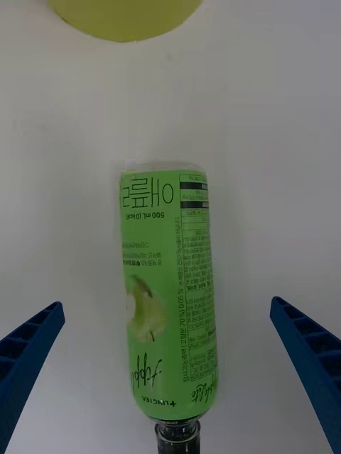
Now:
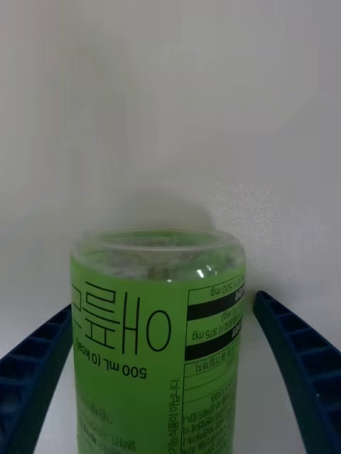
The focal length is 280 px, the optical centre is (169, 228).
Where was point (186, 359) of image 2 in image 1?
[181, 207]
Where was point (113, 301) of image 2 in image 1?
[146, 183]
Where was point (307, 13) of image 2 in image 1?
[225, 69]
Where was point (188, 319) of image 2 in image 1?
[180, 188]
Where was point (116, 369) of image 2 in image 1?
[149, 216]
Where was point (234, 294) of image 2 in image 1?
[200, 184]
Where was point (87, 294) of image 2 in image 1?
[132, 185]
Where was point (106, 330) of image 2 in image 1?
[143, 198]
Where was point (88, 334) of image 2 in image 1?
[133, 205]
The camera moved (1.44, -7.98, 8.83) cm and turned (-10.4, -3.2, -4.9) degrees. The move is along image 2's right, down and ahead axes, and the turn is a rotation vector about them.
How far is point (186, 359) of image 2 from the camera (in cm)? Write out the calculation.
Same point in image 1: (181, 207)
Lens distortion: small
Without the rotation = (181, 207) rotated by (10.4, 3.2, 4.9) degrees = (201, 156)
Disparity in y = 156 − 359 = -203 px
Pixels from centre = 156 − 228 = -72 px
Depth = (focal length × move down − pixels from centre × move ahead) ÷ disparity = (280 × (-7.98) − (-72) × 8.83) ÷ (-203) = (-2234.4 − (-635.76)) ÷ (-203) = -1598.64 ÷ (-203) = 7.9 cm
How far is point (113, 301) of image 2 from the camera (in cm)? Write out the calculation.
Same point in image 1: (146, 183)
Lens distortion: small
Without the rotation = (146, 183) rotated by (10.4, 3.2, 4.9) degrees = (167, 128)
Disparity in y = 128 − 301 = -173 px
Pixels from centre = 128 − 228 = -100 px
Depth = (focal length × move down − pixels from centre × move ahead) ÷ disparity = (280 × (-7.98) − (-100) × 8.83) ÷ (-173) = (-2234.4 − (-883)) ÷ (-173) = -1351.4 ÷ (-173) = 7.8 cm
